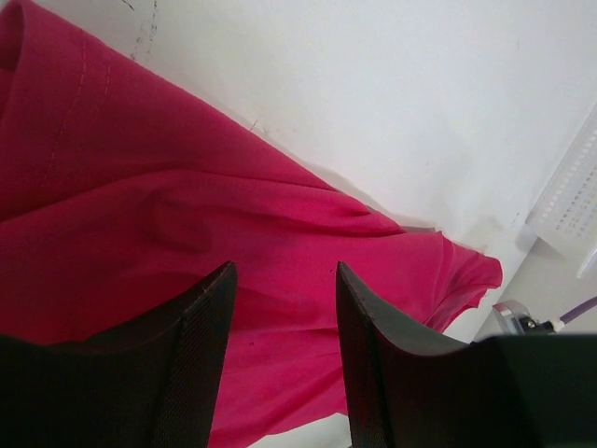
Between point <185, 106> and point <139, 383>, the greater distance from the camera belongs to point <185, 106>.
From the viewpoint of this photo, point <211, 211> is 15.2cm away.
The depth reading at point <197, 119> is 12.8cm.
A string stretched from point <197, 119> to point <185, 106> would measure 0.6cm.
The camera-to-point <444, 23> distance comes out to 20.9cm.
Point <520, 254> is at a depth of 74.2cm.
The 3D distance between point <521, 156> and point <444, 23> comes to 29.0cm.
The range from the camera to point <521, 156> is 43.2cm.
